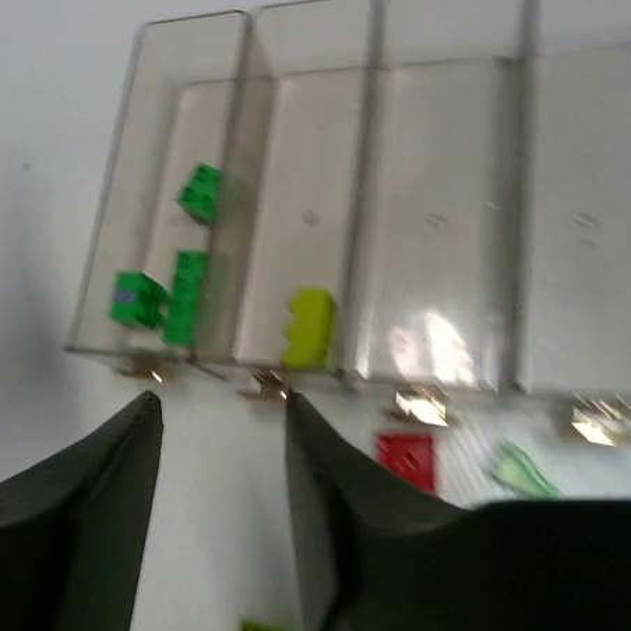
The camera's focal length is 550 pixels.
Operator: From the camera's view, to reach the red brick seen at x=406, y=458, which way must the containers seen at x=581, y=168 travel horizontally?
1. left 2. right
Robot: 1.
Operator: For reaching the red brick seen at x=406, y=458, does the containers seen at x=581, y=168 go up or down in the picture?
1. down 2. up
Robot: 1.
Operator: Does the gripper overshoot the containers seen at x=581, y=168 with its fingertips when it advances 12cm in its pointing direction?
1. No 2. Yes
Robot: 1.
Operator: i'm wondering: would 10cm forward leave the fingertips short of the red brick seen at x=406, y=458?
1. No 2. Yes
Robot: 1.
